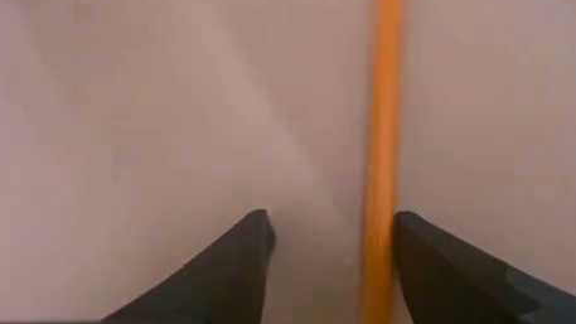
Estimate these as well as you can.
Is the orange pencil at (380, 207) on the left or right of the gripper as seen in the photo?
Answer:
Right.
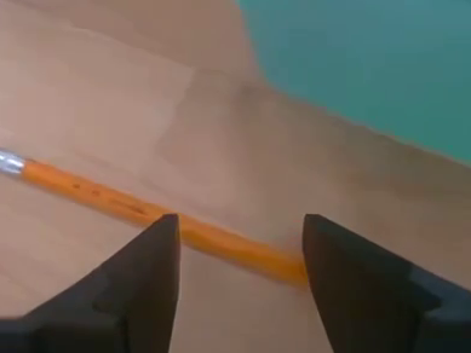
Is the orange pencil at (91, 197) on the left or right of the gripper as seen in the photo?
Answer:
Left.
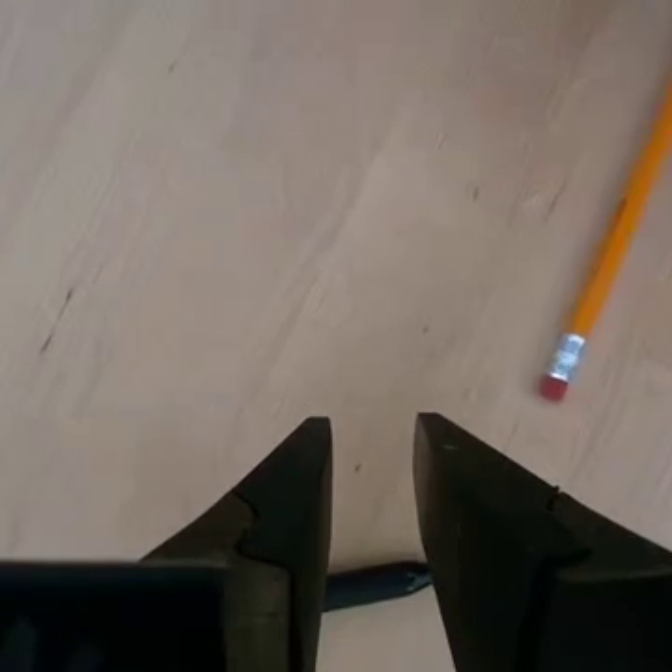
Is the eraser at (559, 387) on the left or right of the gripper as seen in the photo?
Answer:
Right.
